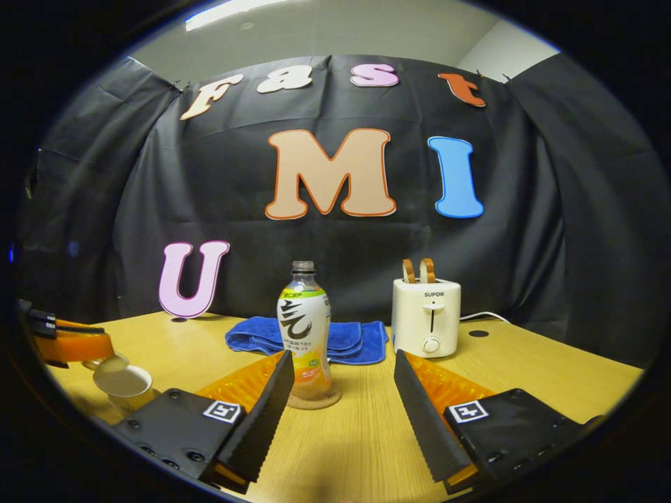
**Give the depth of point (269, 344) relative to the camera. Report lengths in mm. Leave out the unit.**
413

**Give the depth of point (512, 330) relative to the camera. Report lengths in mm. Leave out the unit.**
441

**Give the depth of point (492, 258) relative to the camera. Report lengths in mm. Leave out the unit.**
566

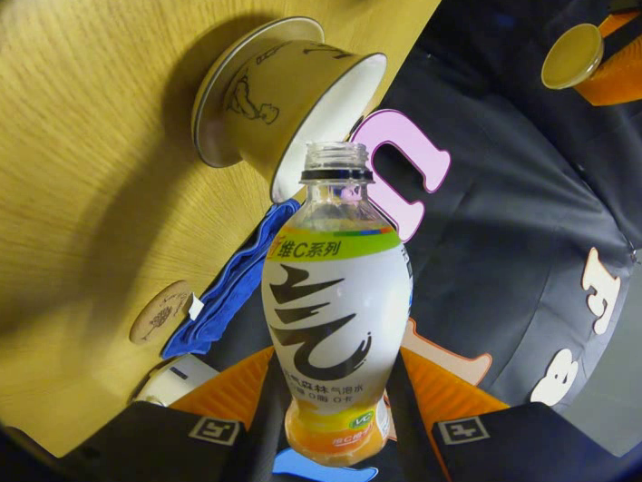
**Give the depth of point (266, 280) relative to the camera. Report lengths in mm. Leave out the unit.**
109

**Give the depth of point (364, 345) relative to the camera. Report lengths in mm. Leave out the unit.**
100

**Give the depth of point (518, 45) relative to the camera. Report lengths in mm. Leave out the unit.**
504

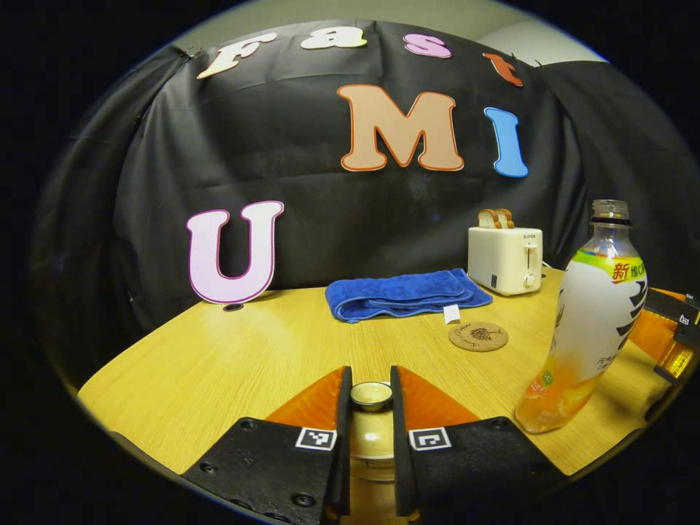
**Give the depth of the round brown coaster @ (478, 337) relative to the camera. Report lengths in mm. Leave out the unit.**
277

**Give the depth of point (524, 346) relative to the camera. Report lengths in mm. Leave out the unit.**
227

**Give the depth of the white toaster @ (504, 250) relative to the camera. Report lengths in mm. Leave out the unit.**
396

